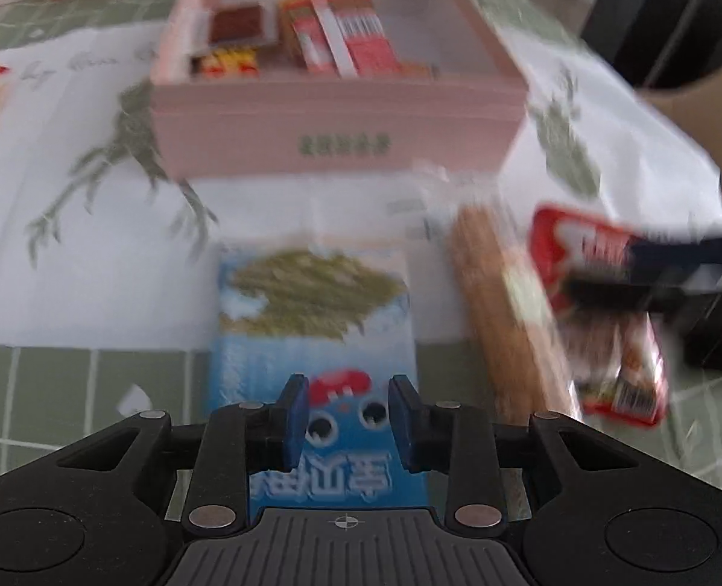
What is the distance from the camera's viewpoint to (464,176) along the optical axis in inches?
10.40

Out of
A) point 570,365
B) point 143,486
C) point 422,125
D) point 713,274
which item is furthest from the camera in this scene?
point 422,125

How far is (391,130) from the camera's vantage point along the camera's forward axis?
0.225m

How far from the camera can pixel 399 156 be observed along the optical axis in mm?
243

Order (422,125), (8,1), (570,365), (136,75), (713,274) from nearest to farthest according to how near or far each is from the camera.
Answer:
(713,274) → (570,365) → (422,125) → (136,75) → (8,1)

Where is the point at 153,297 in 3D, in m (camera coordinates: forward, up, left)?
(0.202, -0.003, 0.100)

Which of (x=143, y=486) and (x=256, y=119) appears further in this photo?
(x=256, y=119)

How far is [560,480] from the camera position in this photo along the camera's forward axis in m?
0.069

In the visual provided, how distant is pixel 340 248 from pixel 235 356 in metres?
0.080

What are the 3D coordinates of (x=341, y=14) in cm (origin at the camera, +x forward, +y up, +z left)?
(27.0, 19.2, 1.2)

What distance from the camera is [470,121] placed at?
22.6 centimetres

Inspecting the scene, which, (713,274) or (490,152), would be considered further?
(490,152)

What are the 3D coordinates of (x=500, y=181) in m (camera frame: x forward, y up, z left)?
(0.268, 0.069, -0.087)

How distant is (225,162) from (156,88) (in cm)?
5.9

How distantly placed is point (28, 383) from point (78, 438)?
40mm

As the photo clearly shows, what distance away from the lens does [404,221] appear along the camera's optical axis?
242 millimetres

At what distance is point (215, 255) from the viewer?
0.217m

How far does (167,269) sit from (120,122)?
12.5 centimetres

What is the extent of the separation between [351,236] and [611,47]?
2.176 m

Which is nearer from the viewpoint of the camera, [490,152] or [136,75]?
[490,152]

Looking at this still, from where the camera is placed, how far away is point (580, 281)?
8.07 inches

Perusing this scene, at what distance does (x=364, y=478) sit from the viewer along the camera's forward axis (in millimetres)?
163

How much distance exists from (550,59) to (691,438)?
34.2 centimetres
